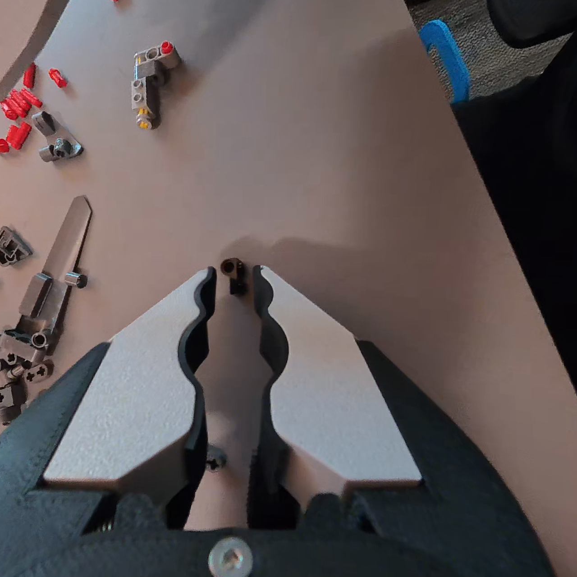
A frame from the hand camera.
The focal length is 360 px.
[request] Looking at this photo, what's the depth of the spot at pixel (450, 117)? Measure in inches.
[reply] 6.4 in
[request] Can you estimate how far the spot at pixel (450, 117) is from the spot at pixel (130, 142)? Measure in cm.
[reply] 14.7 cm
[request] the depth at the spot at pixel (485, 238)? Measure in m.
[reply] 0.153 m
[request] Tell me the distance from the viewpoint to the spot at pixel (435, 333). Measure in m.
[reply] 0.151 m
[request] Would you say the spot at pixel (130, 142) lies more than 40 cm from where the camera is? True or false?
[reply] false
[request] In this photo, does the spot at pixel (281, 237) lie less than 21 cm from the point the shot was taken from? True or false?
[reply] true
